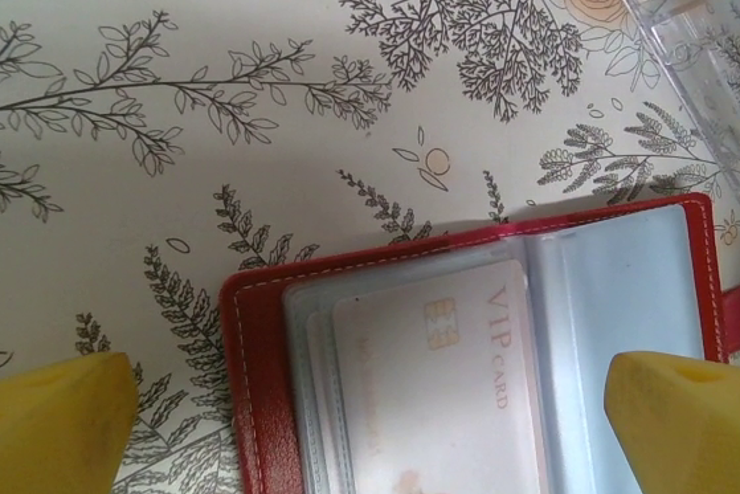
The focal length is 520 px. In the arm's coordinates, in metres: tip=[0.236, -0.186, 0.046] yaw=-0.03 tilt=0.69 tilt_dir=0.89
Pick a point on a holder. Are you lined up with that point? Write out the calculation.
Holder: pixel (482, 382)
Going straight down, the gripper lands at: (348, 349)
Error right in the picture ≈ 0.037 m
Error up in the picture ≈ -0.012 m
Picture right, in the arm's axes = (cos(yaw), sin(yaw)) = (cos(-0.03), sin(-0.03)) = (1.000, -0.030)
Picture up, in the arm's axes = (-sin(yaw), cos(yaw)) = (0.030, 1.000)
Move = error right × picture right + error up × picture up = 0.037 × (1.000, -0.030) + (-0.012) × (0.030, 1.000) = (0.037, -0.013) m
Target = tip + move = (0.236, -0.186) + (0.037, -0.013) = (0.273, -0.199) m
Distance to move = √(0.037² + (-0.013)²) = 0.039 m
Lined up (within 0.02 m)? 0.039 ≥ 0.02, so no
